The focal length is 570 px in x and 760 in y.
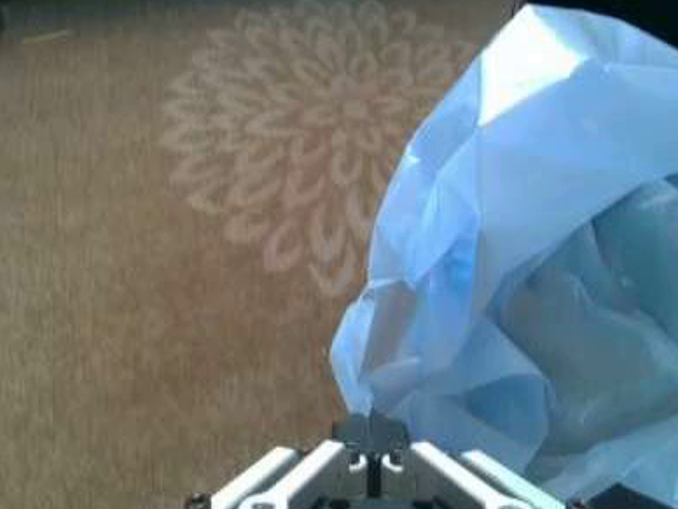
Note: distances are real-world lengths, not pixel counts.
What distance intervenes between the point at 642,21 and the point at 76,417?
17.17 inches

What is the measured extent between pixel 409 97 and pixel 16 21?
20.09 inches

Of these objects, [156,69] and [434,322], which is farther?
[156,69]

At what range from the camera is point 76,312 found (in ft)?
1.577

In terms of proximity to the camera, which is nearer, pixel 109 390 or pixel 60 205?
pixel 109 390

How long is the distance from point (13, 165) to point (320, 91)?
34.2 cm

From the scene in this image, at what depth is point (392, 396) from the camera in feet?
0.665

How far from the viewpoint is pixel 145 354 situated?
464mm

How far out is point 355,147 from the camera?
641mm

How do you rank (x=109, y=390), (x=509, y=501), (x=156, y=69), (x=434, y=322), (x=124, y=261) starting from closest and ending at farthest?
1. (x=509, y=501)
2. (x=434, y=322)
3. (x=109, y=390)
4. (x=124, y=261)
5. (x=156, y=69)

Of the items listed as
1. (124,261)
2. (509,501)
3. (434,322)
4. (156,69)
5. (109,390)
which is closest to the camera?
(509,501)

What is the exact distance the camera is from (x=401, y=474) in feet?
0.494

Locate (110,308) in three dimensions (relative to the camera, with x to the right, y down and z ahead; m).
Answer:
(-0.194, 0.034, 0.487)

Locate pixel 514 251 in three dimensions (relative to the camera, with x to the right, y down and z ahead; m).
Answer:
(0.055, -0.001, 0.178)

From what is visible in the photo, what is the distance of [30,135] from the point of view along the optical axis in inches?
23.86

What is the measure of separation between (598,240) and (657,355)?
0.036 metres

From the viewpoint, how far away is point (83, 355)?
0.457 meters

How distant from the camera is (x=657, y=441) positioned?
0.185 metres

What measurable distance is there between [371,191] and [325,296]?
0.126 m

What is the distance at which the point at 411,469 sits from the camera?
15.1 cm

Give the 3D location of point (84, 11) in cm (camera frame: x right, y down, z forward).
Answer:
(-33.9, -24.4, 75.8)

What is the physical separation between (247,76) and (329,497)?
1.999ft
